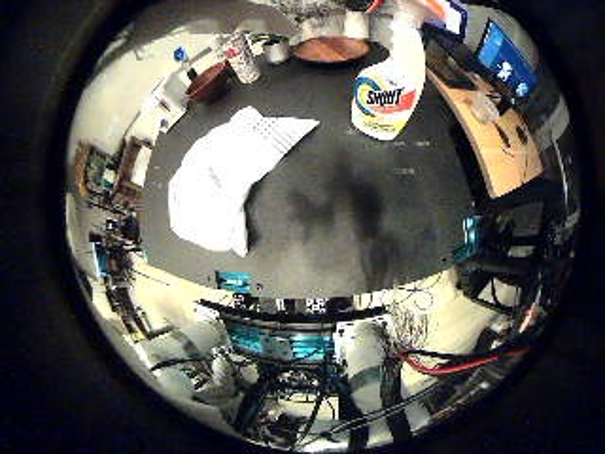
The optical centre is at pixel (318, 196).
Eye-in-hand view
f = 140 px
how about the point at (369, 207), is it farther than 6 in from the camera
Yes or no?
Yes
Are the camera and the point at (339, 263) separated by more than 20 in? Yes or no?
No
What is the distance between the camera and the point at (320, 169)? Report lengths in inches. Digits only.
10.9
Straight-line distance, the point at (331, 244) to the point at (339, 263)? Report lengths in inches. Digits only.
1.4
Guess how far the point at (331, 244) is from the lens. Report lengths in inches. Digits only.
9.5
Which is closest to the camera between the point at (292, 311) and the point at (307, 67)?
point at (307, 67)
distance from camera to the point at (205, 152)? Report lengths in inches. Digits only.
9.7
